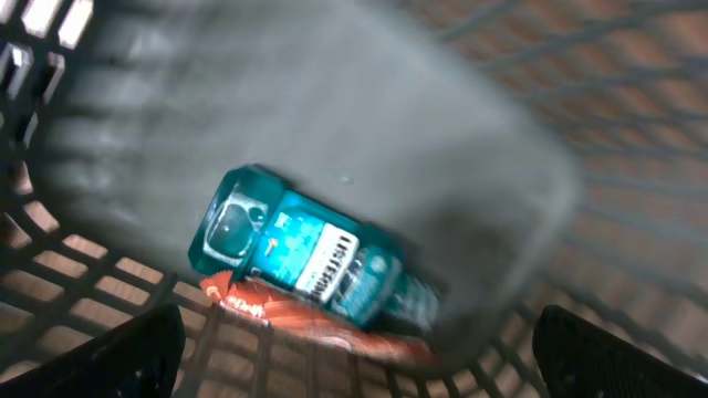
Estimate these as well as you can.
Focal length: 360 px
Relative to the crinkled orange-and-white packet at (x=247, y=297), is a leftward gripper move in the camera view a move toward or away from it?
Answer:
toward
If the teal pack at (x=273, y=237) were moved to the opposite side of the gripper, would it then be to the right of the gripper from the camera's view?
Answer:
yes
